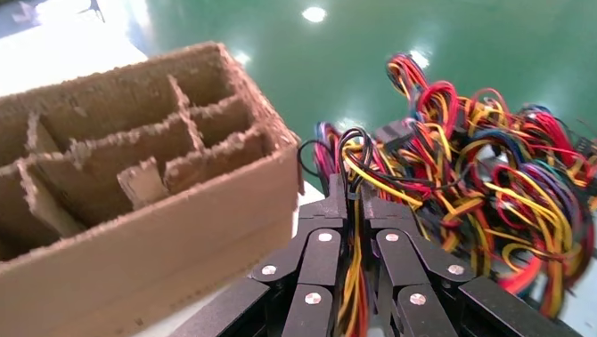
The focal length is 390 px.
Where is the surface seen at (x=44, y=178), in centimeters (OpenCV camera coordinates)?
(-32.3, 1.3, 51.9)

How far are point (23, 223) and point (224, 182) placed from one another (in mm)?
311

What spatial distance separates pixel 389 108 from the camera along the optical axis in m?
2.00

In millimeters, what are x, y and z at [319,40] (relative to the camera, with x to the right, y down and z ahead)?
(132, -774, 2371)

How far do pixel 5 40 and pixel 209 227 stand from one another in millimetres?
957

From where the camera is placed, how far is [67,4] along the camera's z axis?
172.4 cm

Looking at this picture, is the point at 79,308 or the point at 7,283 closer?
the point at 7,283

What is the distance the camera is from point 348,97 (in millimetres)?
2032

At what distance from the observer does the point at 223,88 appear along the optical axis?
2.205 feet

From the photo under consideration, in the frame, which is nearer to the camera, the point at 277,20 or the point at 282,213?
the point at 282,213

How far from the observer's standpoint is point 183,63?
0.63 meters

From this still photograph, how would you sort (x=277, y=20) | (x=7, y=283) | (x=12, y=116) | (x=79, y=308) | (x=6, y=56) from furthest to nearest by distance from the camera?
(x=277, y=20) > (x=6, y=56) > (x=12, y=116) > (x=79, y=308) > (x=7, y=283)

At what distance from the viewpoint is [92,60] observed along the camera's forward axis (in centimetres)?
104.7

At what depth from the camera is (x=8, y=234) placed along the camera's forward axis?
559mm

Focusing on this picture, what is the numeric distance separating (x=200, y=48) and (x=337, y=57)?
5.698 ft

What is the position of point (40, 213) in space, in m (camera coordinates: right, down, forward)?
(-0.294, 0.052, 0.462)

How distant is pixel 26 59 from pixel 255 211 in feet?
2.86

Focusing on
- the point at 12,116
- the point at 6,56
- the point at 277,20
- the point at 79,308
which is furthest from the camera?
the point at 277,20

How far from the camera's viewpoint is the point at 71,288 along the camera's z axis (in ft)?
1.45

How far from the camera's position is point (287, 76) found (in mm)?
2123

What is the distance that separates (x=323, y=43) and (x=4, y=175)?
207.5 cm

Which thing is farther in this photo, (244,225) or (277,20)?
(277,20)

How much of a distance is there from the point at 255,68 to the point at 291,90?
0.27m
